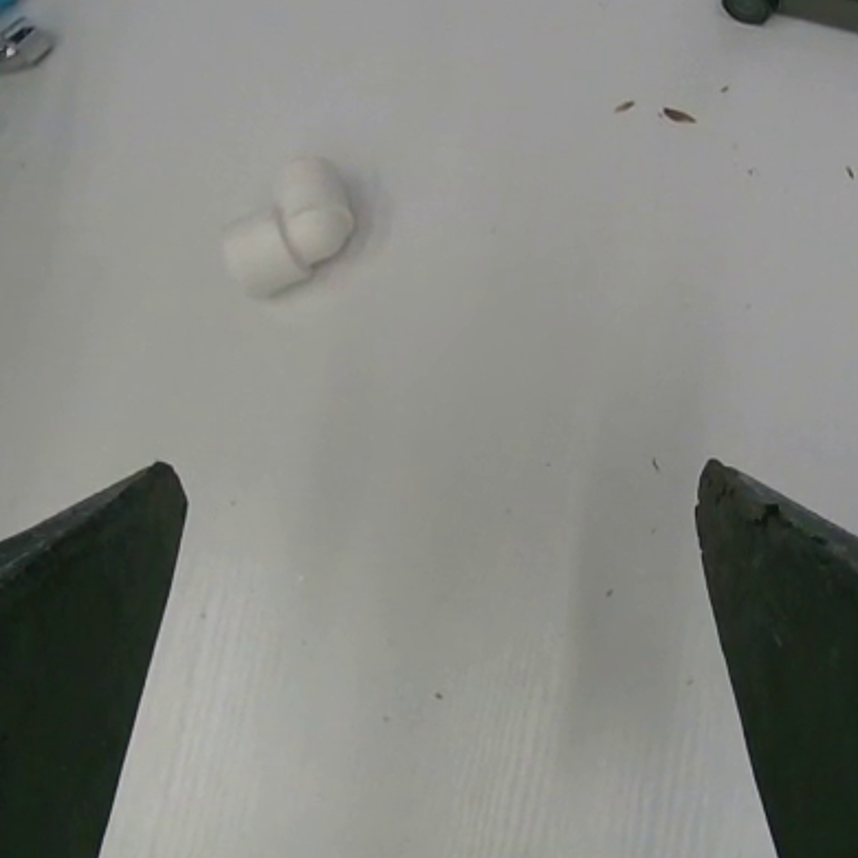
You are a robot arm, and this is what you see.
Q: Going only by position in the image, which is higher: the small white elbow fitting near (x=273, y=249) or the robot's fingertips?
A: The small white elbow fitting near (x=273, y=249).
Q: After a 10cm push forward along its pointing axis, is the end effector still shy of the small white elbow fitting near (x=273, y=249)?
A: Yep.
